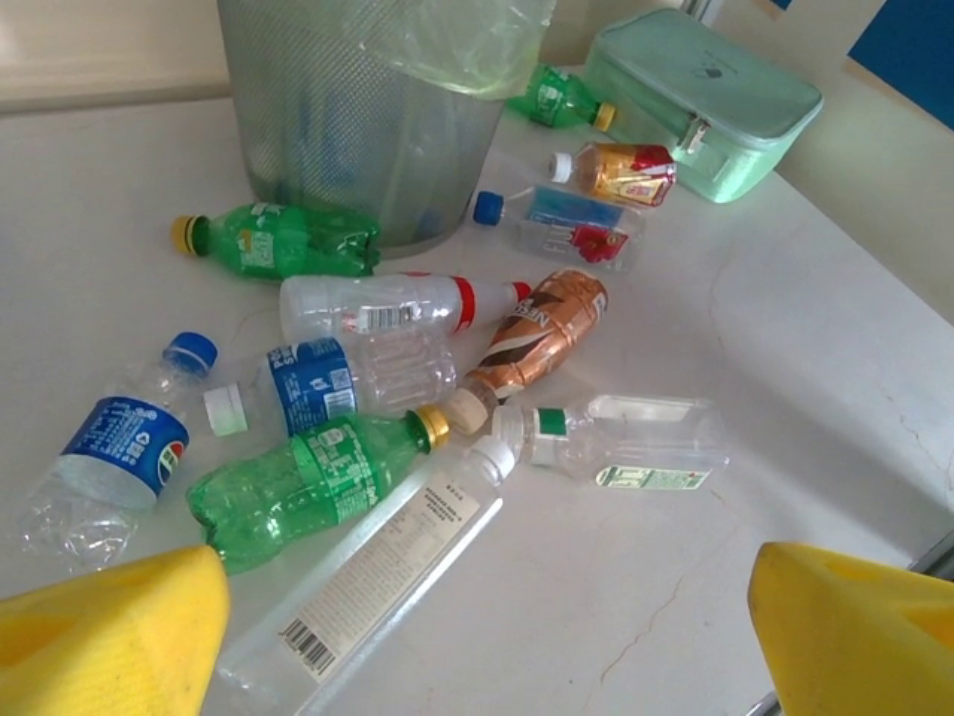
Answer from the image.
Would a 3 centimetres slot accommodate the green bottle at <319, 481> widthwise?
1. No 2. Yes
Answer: 1
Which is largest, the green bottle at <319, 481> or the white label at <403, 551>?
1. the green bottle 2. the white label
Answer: 1
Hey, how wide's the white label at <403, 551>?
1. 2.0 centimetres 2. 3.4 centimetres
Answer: 2
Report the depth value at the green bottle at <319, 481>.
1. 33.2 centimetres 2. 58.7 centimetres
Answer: 1
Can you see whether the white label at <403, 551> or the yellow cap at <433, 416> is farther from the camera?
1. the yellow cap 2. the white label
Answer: 1
